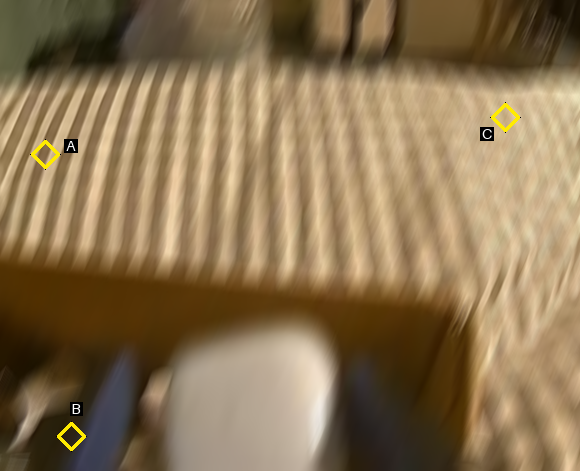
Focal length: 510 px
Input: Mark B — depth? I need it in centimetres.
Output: approximately 7.9 cm
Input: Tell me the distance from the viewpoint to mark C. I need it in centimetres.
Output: approximately 35.0 cm
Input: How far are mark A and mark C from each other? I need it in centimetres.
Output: approximately 33.9 cm
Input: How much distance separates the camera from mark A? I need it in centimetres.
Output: approximately 33.0 cm
